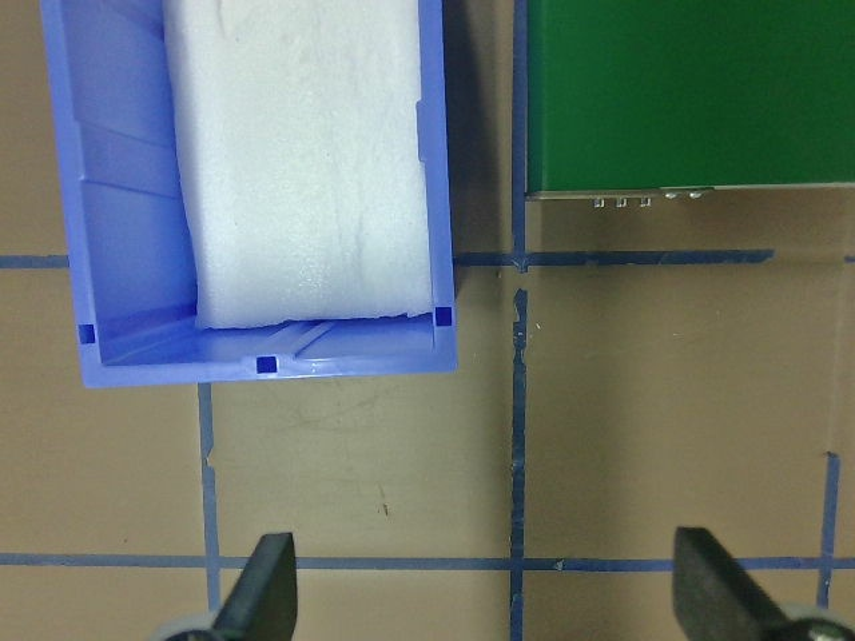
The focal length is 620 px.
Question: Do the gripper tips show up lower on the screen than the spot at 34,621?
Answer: No.

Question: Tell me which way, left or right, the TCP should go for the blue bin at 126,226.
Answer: Going by the photo, left.

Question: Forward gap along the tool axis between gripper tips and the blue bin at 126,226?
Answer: Something like 20.7 cm.

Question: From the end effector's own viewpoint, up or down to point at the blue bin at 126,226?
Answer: Head up to aim at the blue bin at 126,226.

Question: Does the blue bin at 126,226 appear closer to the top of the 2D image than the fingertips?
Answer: Yes.

